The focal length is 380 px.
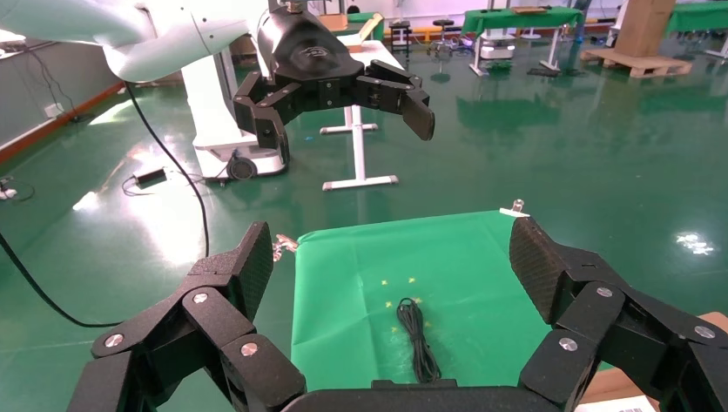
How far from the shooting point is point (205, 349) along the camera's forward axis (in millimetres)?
99

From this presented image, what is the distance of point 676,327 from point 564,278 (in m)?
0.028

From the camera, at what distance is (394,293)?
0.809 m

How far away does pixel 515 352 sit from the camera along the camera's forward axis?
678 mm

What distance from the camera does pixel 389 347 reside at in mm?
694

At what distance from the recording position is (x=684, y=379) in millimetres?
81

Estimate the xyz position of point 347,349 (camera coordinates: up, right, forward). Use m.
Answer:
(-0.263, -0.031, 0.692)

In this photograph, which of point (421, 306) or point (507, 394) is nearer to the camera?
point (507, 394)

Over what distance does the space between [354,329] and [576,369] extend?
0.694 meters

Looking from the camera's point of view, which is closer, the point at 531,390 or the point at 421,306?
the point at 531,390

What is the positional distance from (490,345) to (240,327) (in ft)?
2.291

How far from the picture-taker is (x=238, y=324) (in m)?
0.089

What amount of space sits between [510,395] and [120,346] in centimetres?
8.3

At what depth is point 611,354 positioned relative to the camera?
9.8 cm

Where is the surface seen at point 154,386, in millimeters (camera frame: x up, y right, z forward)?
(-44, -51, 91)

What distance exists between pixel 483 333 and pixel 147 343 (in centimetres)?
72.0

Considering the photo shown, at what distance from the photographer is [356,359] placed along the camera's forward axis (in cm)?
67.5

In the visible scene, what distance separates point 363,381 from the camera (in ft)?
2.090

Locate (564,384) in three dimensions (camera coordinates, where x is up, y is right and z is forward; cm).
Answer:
(-3.3, 3.8, 7.0)
